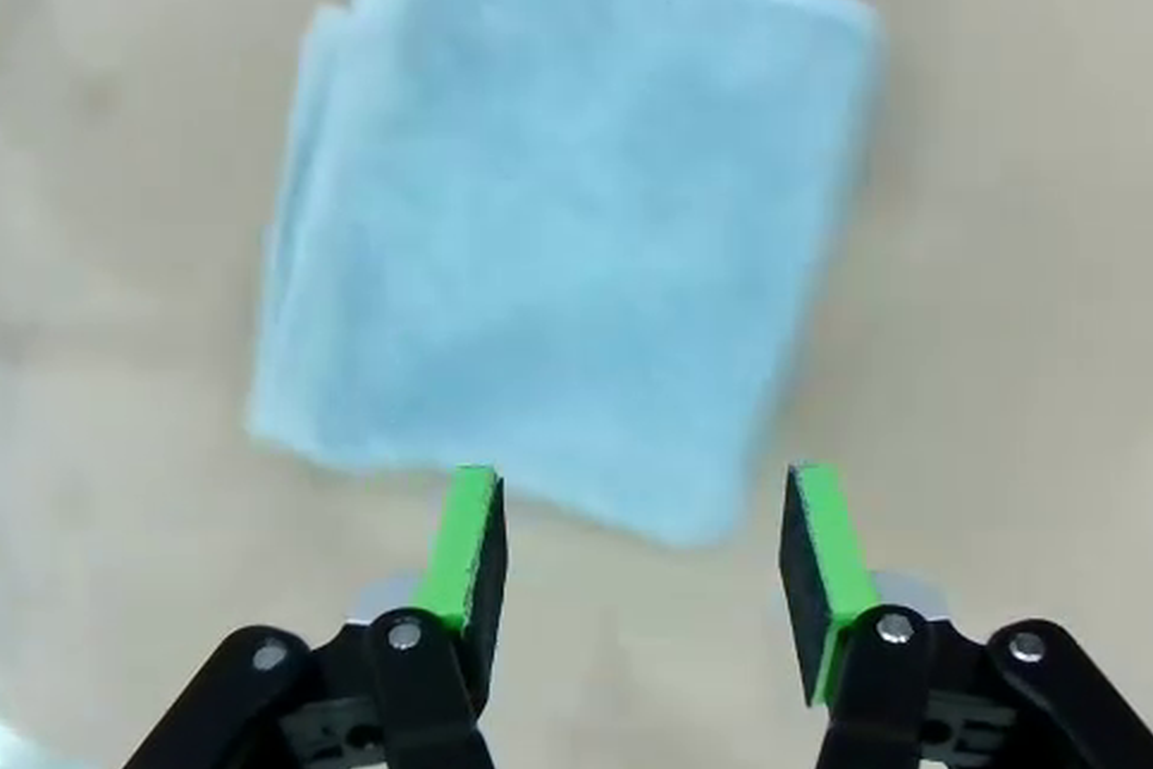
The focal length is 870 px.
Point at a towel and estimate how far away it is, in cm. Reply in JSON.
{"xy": [574, 154], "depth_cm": 28.2}
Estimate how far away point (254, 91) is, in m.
0.291
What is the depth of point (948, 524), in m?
0.290
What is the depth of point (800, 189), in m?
0.275
